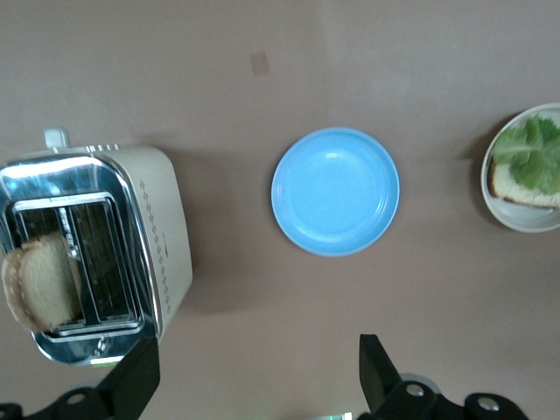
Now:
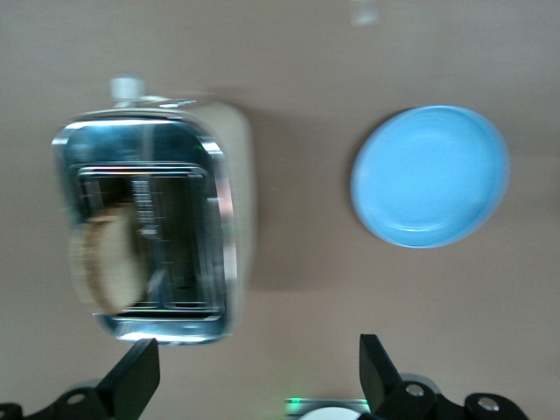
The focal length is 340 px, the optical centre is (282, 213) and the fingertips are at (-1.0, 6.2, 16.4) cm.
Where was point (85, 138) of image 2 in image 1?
[14, 178]
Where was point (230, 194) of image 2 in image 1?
[140, 214]
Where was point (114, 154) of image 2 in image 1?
[39, 189]
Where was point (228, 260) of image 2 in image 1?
[145, 272]
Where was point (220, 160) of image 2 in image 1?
[128, 187]
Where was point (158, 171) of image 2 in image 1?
[78, 201]
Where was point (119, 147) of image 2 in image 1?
[43, 183]
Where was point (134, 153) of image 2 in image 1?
[55, 187]
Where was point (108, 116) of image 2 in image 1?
[33, 158]
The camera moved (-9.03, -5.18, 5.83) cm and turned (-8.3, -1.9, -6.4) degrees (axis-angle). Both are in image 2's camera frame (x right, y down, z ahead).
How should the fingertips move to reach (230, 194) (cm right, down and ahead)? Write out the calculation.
Match in image 1: (140, 214)
Lens distortion: small
Corrected for the turn = (140, 214) rotated by (8.3, 1.9, 6.4) degrees = (155, 150)
Shift in x = 155 - 230 = -75 px
Pixels from centre = 155 - 282 = -127 px
Depth = (focal length × move right - pixels from centre × move ahead) / shift = (340 × (-9.03) - (-127) × 5.83) / (-75) = (-3070.2 - (-740.41)) / (-75) = -2329.79 / (-75) = 31.1 cm
Right of the camera = (x - centre x) × depth / focal length = (230 - 282) × 31.1 / 340 = -4.8 cm
Down from the camera = (y - centre y) × depth / focal length = (194 - 213) × 31.1 / 340 = -1.7 cm
From the fingertips = (right, down, depth) - fingertips = (-4.8, -1.7, 31.1) - (-1.0, 6.2, 16.4) = (-3.8, -7.9, 14.7) cm
Between the fingers? no
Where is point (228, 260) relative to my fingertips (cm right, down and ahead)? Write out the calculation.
Match in image 1: (145, 272)
Lens distortion: small
Corrected for the turn = (145, 272) rotated by (8.3, 1.9, 6.4) degrees = (157, 207)
Shift in x = 157 - 228 = -71 px
Pixels from centre = 157 - 282 = -125 px
Depth = (focal length × move right - pixels from centre × move ahead) / shift = (340 × (-9.03) - (-125) × 5.83) / (-71) = (-3070.2 - (-728.75)) / (-71) = -2341.45 / (-71) = 33.0 cm
Right of the camera = (x - centre x) × depth / focal length = (228 - 282) × 33.0 / 340 = -5.2 cm
Down from the camera = (y - centre y) × depth / focal length = (260 - 213) × 33.0 / 340 = 4.6 cm
From the fingertips = (right, down, depth) - fingertips = (-5.2, 4.6, 33.0) - (-1.0, 6.2, 16.4) = (-4.2, -1.6, 16.6) cm
Between the fingers? no
